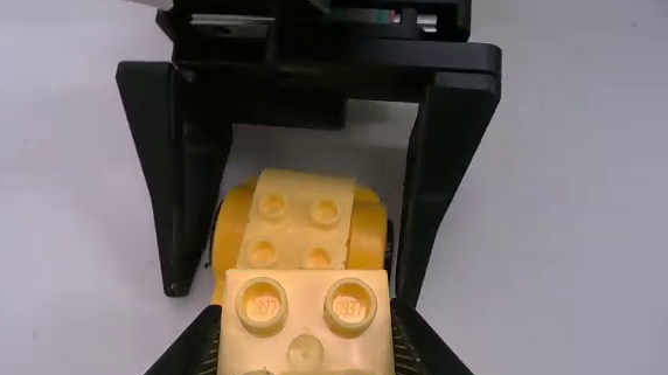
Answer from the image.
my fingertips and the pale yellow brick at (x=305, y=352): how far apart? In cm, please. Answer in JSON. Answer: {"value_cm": 0.9}
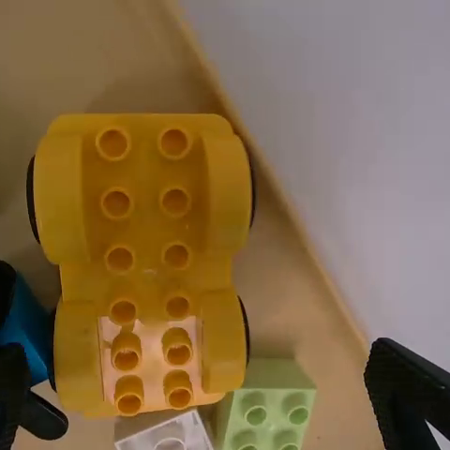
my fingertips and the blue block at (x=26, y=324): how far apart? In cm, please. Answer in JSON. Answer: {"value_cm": 5.5}
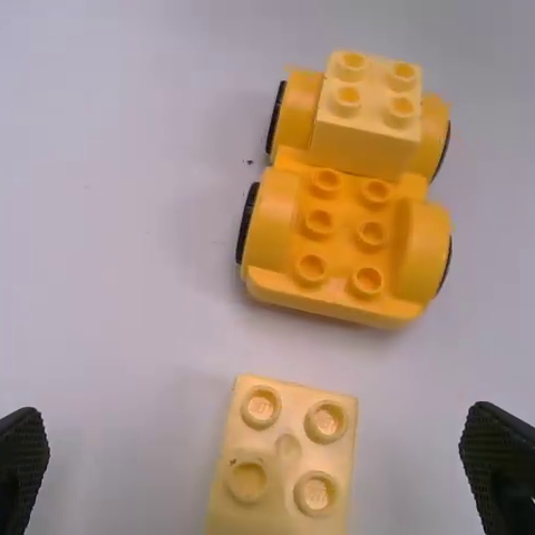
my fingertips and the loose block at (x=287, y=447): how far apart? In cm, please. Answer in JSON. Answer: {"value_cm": 1.4}
